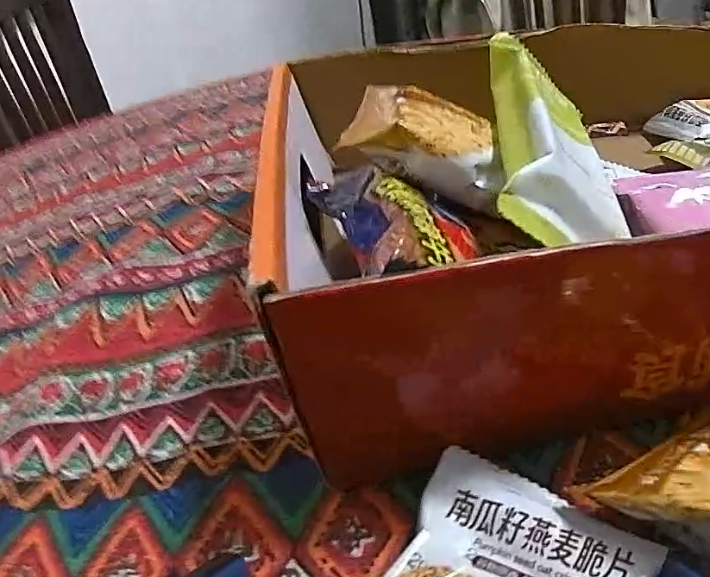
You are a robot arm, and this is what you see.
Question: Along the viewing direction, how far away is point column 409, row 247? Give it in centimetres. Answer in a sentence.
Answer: The distance between the lens and point column 409, row 247 is 16.9 cm.

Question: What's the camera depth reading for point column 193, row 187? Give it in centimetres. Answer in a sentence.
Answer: The distance between the camera and point column 193, row 187 comes out to 38.9 cm.

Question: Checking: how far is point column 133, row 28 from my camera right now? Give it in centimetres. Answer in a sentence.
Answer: Judging by eye, point column 133, row 28 is 142.2 cm from the camera.

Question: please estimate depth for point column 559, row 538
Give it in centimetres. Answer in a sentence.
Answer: Along the camera's viewing axis, point column 559, row 538 is 13.6 cm out.

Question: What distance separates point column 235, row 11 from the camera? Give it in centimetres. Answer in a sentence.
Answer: Point column 235, row 11 sits 170.6 cm from the camera.

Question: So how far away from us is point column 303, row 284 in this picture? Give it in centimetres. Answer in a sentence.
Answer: Point column 303, row 284 sits 17.3 cm from the camera.

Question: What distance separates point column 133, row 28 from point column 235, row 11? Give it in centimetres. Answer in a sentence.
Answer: A string stretched from point column 133, row 28 to point column 235, row 11 would measure 37.4 cm.

